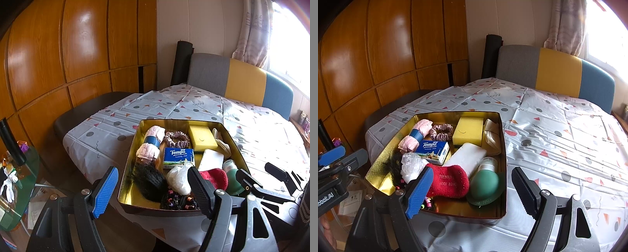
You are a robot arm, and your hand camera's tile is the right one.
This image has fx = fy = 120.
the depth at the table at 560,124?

Roughly 36.9 centimeters

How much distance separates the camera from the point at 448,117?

Roughly 36.2 centimeters

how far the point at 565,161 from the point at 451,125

Roughly 35.3 centimeters

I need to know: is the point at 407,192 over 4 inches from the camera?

No

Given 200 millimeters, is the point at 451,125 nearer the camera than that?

No

